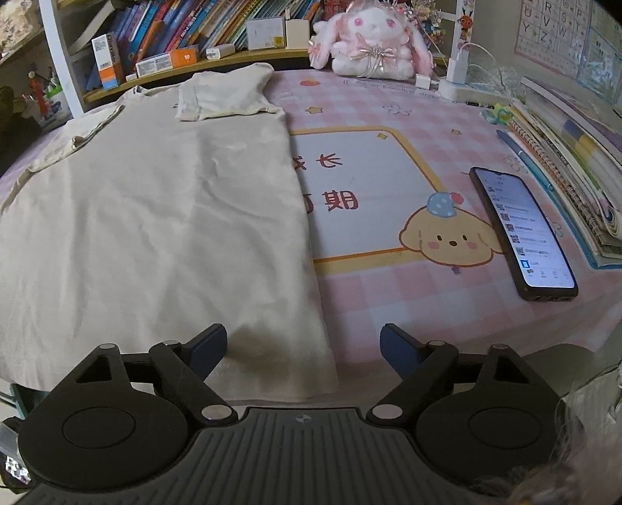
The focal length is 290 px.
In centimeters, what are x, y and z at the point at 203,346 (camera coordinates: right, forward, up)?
(-4.0, 11.0, -3.6)

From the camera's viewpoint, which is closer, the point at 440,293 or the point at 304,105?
the point at 440,293

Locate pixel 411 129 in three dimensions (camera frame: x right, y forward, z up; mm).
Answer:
(141, 329, 166)

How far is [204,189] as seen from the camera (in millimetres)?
245

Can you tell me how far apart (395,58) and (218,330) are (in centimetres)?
54.2

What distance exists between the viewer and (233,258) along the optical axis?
19.4 centimetres

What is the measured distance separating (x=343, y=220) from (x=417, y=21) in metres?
0.593

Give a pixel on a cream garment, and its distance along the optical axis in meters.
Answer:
(155, 202), 0.243 meters

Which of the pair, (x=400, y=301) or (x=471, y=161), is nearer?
(x=400, y=301)

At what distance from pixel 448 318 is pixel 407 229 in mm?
80

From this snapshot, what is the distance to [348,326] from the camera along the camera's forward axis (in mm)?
170

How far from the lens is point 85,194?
26.6 centimetres

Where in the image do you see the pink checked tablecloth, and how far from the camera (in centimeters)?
[388, 303], 17.8 centimeters

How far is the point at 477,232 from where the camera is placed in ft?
0.705

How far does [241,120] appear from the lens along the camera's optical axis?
34.1 centimetres

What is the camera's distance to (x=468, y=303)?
0.572 feet

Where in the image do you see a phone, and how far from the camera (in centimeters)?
(521, 232), 19.9 centimeters

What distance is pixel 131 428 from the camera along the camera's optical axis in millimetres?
45

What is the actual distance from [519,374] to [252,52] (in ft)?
2.259

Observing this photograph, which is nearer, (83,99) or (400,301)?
(400,301)

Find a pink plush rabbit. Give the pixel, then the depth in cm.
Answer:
(369,39), 40.7 cm
